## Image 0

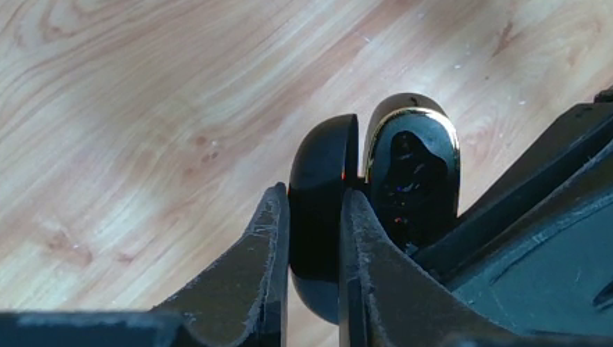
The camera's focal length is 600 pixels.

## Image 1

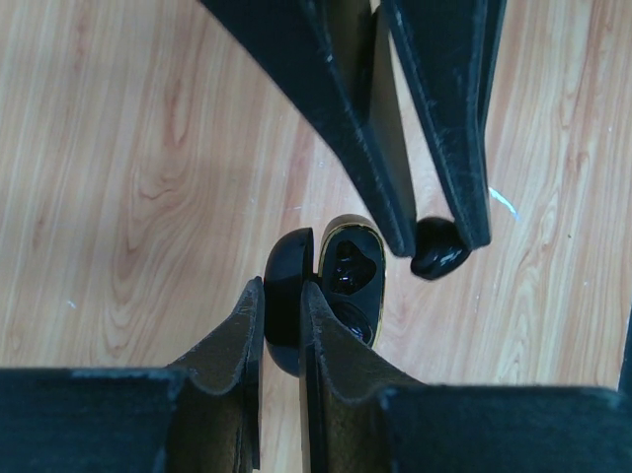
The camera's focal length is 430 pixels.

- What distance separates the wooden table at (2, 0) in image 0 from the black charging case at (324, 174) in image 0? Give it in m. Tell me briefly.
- Somewhere around 0.229m.
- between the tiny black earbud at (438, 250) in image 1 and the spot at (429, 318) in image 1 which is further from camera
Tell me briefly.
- The spot at (429, 318) in image 1 is farther.
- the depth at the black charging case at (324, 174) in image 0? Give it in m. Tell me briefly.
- Looks like 0.135m.
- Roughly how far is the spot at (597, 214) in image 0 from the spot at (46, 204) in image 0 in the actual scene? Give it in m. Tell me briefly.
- 0.278m or so.
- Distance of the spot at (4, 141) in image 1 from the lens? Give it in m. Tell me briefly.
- Roughly 0.293m from the viewpoint.
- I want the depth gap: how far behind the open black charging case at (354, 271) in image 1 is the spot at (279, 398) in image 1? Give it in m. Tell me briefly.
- 0.160m more distance.
